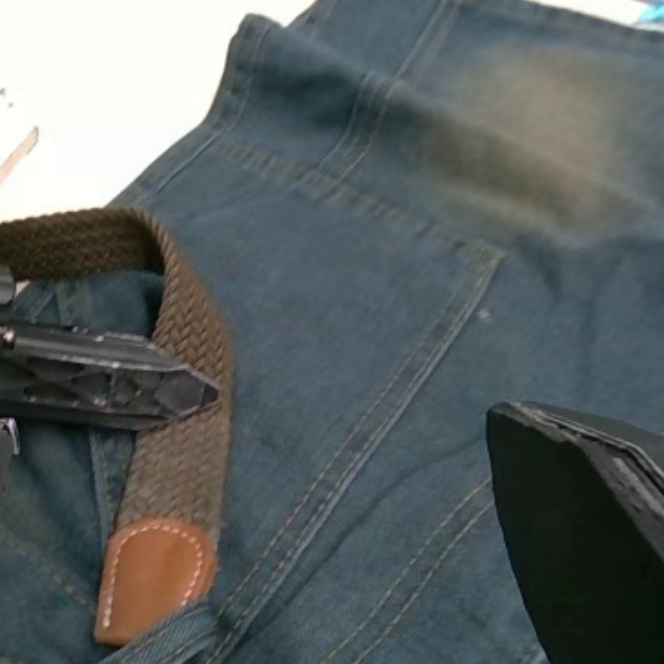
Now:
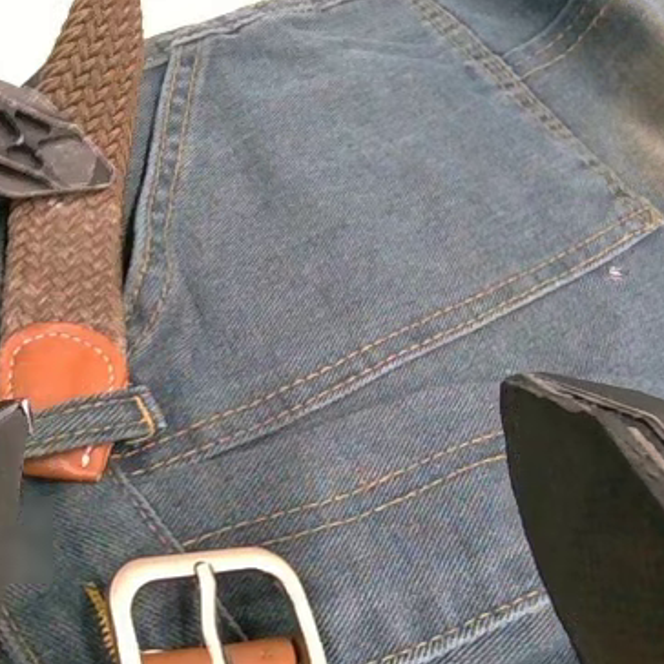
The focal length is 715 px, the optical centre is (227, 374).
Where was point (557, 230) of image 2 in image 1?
[424, 300]
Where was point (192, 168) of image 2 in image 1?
hidden
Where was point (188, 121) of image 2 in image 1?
hidden
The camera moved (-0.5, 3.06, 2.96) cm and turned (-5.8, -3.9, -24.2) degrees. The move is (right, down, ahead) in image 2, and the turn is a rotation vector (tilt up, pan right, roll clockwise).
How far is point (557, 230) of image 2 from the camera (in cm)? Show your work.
Same point in image 1: (424, 300)
Lens distortion: small
Without the rotation = (424, 300) rotated by (5.8, 3.9, 24.2) degrees = (507, 327)
Disparity in y = 327 − 230 = 97 px
Pixels from centre = 327 − 374 = -47 px
Depth = (focal length × move down − pixels from centre × move ahead) / disparity = (715 × 3.06 − (-47) × 2.96) / 97 = (2187.9 − (-139.12)) / 97 = 2327.02 / 97 = 24.0 cm
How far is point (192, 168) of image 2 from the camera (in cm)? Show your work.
Same point in image 1: hidden, so can't triangulate
Estimated depth ≈ 22.9 cm
